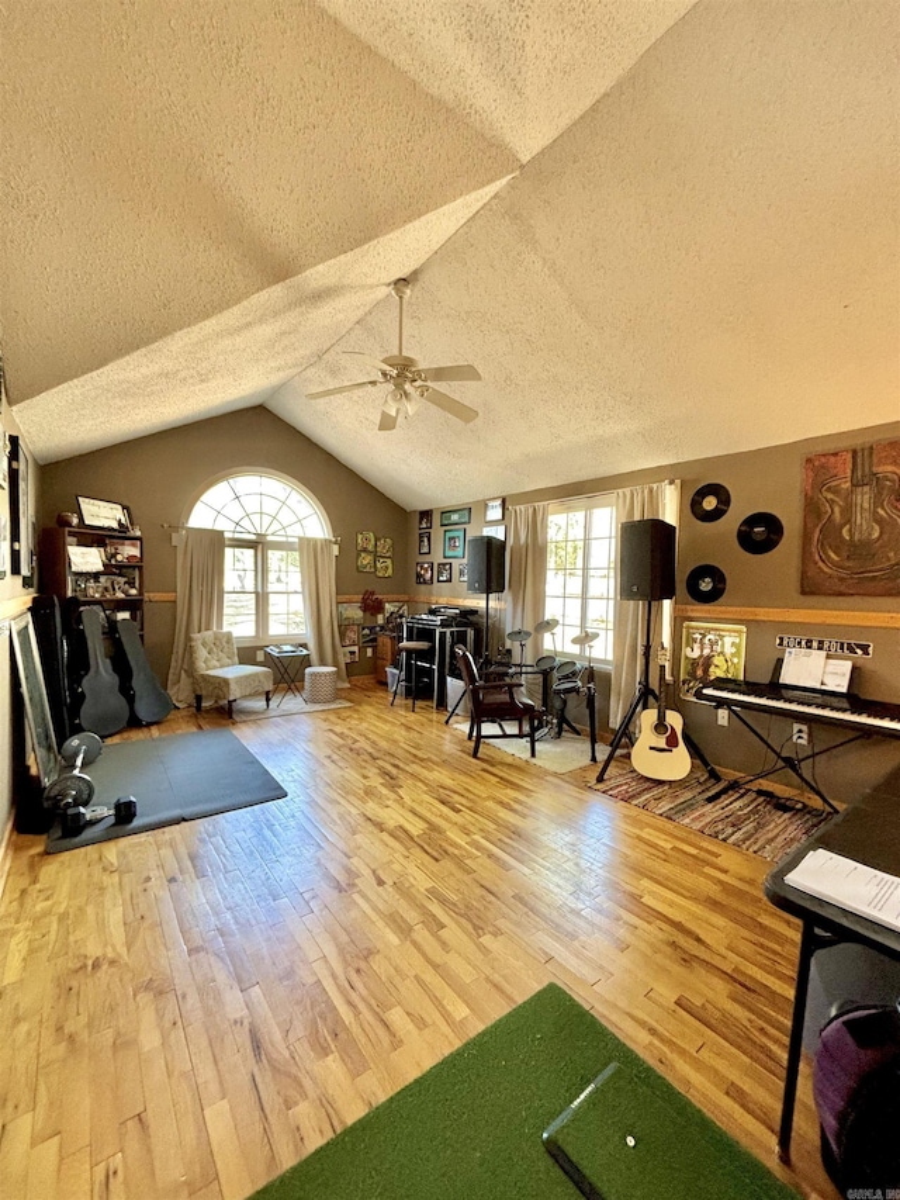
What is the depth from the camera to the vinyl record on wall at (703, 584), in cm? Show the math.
Opposite edges: (685, 584), (726, 584)
Real size parallel to the image plane ≈ 31.1 cm
Size in pixels = 726 - 685 = 41 px
Focal length ≈ 480 px
Depth = focal length × real size / size in pixels = 480 × 31.1 / 41 = 364.1 cm
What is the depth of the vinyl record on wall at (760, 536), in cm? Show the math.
Opposite edges: (736, 534), (783, 534)
Real size parallel to the image plane ≈ 33.0 cm
Size in pixels = 783 - 736 = 47 px
Depth = focal length × real size / size in pixels = 480 × 33.0 / 47 = 337.0 cm
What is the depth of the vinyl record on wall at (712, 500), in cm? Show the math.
Opposite edges: (689, 503), (731, 503)
Real size parallel to the image plane ≈ 31.1 cm
Size in pixels = 731 - 689 = 42 px
Depth = focal length × real size / size in pixels = 480 × 31.1 / 42 = 355.4 cm
